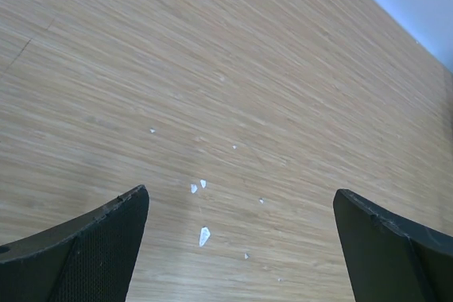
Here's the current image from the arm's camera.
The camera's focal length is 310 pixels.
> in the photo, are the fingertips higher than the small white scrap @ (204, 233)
Yes.
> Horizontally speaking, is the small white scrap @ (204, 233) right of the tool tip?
No.
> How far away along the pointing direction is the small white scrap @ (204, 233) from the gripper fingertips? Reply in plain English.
Measured along the approach axis, the fingertips are short of the small white scrap @ (204, 233) by 3.7 centimetres.
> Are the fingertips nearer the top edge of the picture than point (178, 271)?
Yes.
